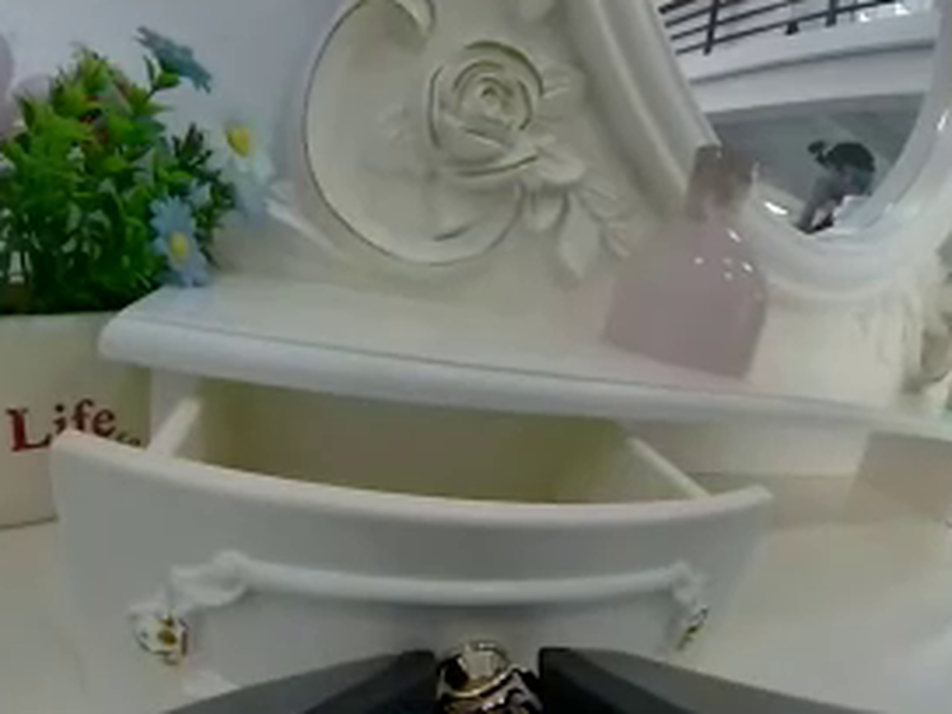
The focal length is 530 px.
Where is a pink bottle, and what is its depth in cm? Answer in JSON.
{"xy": [691, 292], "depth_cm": 22.7}
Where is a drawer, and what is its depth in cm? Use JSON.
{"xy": [285, 530], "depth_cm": 9.5}
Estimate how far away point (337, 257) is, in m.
0.236
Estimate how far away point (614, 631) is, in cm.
11.5
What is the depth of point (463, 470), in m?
0.201
